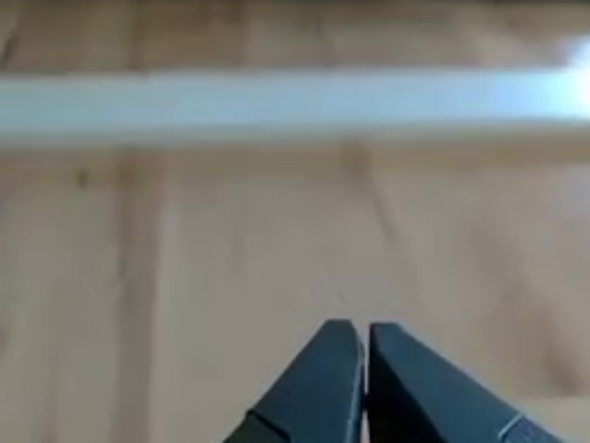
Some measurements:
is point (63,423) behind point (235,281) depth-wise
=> nope
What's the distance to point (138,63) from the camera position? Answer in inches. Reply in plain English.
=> It's roughly 15.1 in from the lens.
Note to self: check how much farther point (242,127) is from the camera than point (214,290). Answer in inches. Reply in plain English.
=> That's about 3.5 in.
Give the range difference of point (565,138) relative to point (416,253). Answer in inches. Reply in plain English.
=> Just about 3.1 in.
